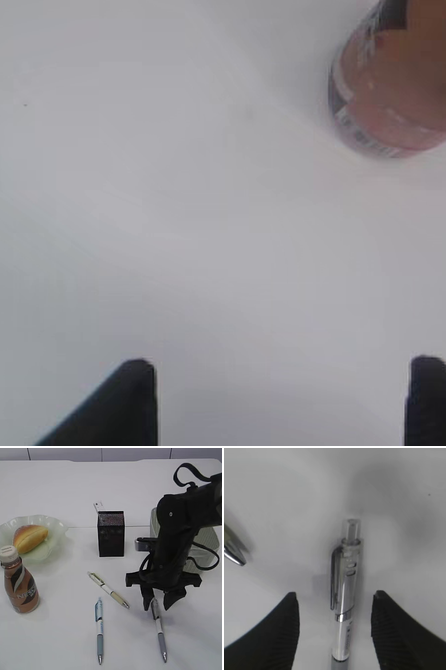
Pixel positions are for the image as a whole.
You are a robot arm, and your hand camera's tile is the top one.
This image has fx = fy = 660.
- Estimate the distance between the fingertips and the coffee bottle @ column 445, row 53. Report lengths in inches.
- Close to 4.7 in.
